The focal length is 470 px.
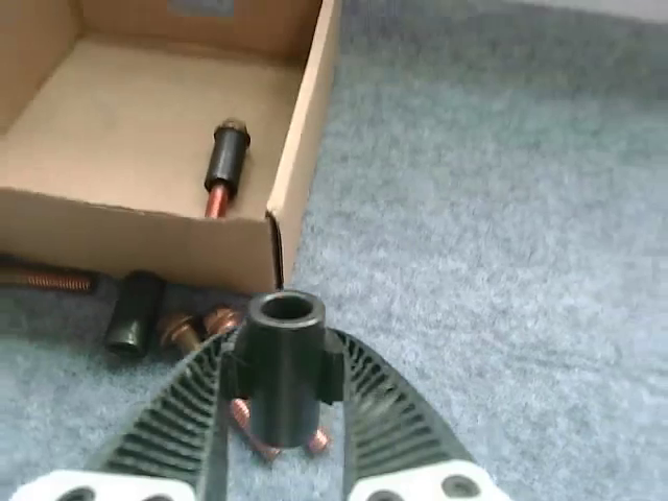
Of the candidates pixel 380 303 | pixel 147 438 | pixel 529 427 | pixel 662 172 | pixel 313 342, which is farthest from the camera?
pixel 662 172

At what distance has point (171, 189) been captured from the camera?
10.02 inches

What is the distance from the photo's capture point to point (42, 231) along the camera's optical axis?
0.197 meters

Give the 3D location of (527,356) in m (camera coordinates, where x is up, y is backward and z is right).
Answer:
(-0.052, -0.216, 0.091)

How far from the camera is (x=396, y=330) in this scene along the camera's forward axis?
8.66 inches

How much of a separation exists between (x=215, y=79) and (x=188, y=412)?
0.872 ft

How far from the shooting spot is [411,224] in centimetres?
25.4

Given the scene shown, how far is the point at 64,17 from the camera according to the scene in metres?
0.311

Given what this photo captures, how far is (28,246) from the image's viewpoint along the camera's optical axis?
0.211m

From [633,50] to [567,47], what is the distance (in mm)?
50

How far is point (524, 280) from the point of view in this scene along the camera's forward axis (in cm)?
23.8

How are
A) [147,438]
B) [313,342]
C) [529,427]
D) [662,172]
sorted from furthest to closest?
1. [662,172]
2. [529,427]
3. [313,342]
4. [147,438]

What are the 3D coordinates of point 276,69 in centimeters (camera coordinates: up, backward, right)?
(11.7, -32.0, -3.4)

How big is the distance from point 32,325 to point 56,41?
0.650ft

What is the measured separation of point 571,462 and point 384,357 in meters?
0.084

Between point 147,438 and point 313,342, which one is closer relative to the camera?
point 147,438

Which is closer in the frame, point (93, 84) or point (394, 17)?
point (93, 84)

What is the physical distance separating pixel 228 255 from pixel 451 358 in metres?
0.109

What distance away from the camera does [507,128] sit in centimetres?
29.8

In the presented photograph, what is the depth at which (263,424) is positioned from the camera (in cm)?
11.5

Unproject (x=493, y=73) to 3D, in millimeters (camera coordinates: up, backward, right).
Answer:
(117, -328, 115)

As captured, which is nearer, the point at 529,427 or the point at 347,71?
the point at 529,427

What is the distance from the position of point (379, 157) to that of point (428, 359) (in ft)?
0.408
